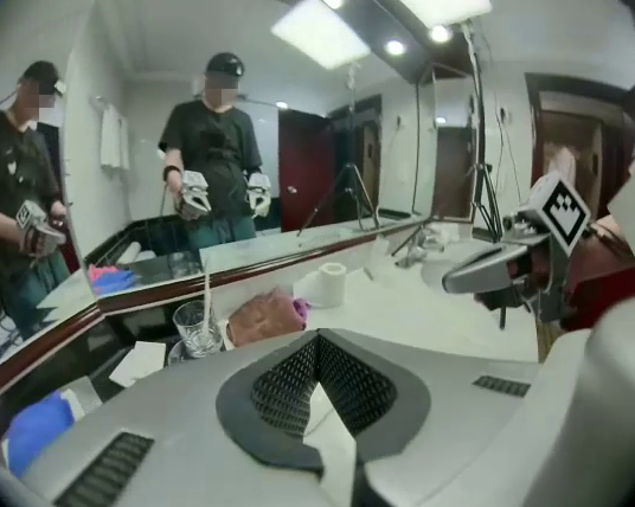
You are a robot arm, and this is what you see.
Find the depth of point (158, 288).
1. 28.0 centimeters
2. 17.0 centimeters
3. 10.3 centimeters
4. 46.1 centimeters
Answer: 1. 28.0 centimeters
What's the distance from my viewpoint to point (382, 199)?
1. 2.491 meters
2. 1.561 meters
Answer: 2. 1.561 meters
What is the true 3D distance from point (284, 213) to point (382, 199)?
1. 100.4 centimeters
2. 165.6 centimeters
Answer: 1. 100.4 centimeters
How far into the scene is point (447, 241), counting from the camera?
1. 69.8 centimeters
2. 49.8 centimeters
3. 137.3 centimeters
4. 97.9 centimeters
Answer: 4. 97.9 centimeters
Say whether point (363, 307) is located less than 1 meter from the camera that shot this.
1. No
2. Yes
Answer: 2. Yes
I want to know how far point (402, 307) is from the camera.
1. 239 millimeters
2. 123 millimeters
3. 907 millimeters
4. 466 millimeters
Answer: 4. 466 millimeters
